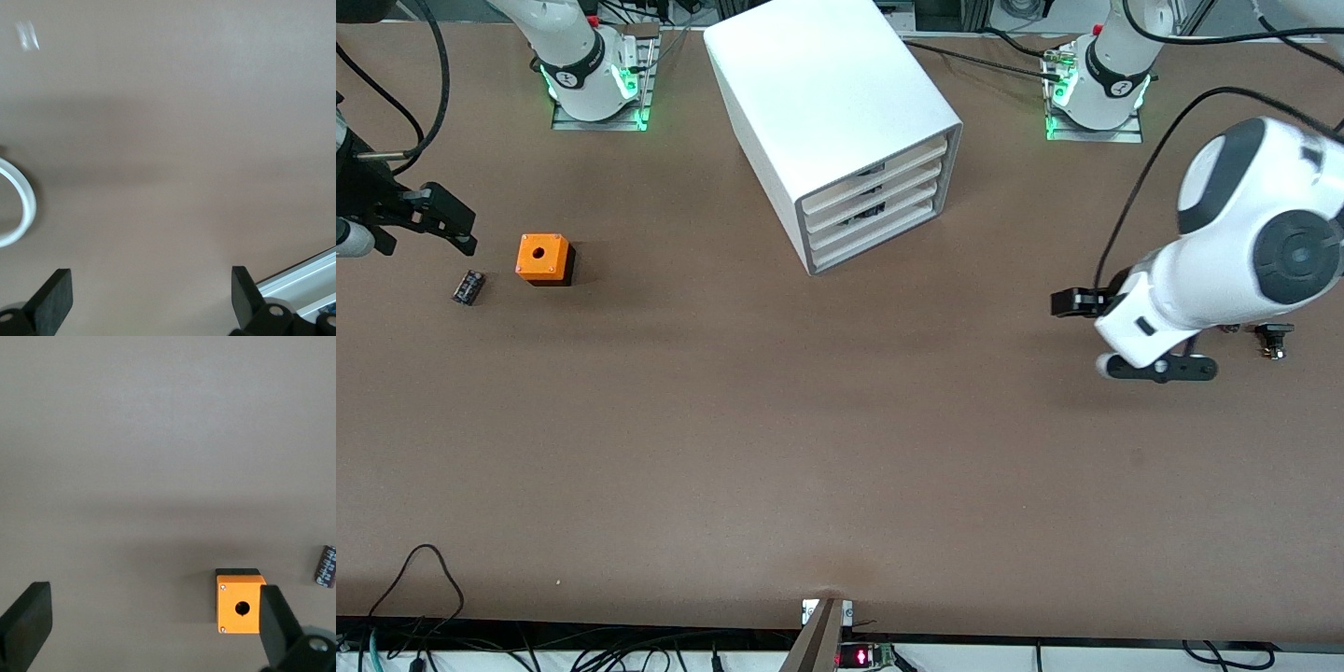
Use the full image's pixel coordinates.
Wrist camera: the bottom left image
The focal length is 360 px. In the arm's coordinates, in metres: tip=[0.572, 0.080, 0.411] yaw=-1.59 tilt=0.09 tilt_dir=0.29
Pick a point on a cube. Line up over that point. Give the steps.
Cube: pixel (238, 604)
Going straight down, the gripper lands at: (180, 493)
Error right in the image ~ 0.087 m
Error up in the image ~ -0.165 m
Image right, in the arm's axes = (cos(yaw), sin(yaw)) = (cos(-1.59), sin(-1.59)) = (-0.019, -1.000)
Image up, in the arm's axes = (-sin(yaw), cos(yaw)) = (1.000, -0.019)
Move = error right * image right + error up * image up = 0.087 * (-0.019, -1.000) + (-0.165) * (1.000, -0.019) = (-0.167, -0.084) m
Goal = tip + move = (0.572, 0.080) + (-0.167, -0.084) = (0.405, -0.004) m
Distance to move = sqrt((-0.167)**2 + (-0.084)**2) = 0.187 m
Lined up to begin with (within 0.02 m)? 0.187 >= 0.02, so no
